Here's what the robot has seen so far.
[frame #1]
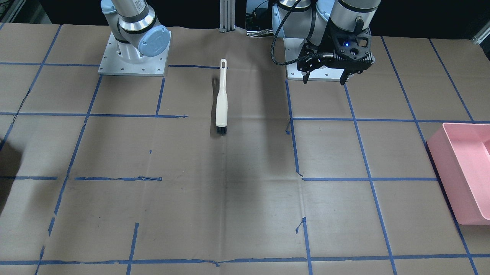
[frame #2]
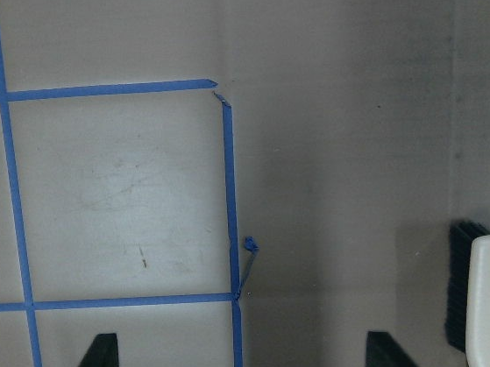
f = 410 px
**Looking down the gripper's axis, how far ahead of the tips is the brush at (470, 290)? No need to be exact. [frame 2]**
24 cm.

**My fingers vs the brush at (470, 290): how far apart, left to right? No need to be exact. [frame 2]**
Right: 24 cm.

